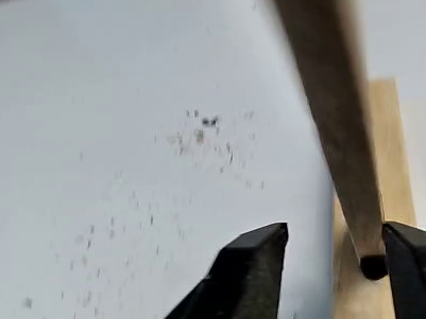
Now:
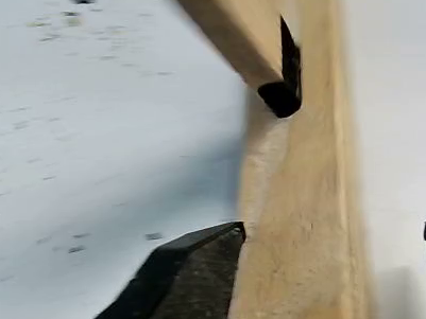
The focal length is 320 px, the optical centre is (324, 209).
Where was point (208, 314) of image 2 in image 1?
on the gripper
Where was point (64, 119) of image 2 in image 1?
[186, 217]
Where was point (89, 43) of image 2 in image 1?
[210, 157]
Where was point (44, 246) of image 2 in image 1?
out of view
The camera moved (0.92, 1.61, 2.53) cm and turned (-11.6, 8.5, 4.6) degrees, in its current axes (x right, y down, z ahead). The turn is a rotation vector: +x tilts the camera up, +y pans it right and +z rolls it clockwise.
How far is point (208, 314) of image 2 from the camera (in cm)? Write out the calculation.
In image 1: it moves with the camera, so can't triangulate
Depth by eye ≈ 7.6 cm
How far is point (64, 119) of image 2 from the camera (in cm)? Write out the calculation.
In image 1: (186, 217)
Lens distortion: small
Without the rotation = (186, 217) rotated by (11.6, -8.5, -4.6) degrees = (122, 164)
Shift in x = 122 - 64 = 58 px
Pixels from centre = 122 - 324 = -202 px
Depth = (focal length · move right - pixels from centre · move ahead) / shift = (320 · 0.92 - (-202) · 2.53) / 58 = (294.4 - (-511.06)) / 58 = 805.46 / 58 = 13.9 cm
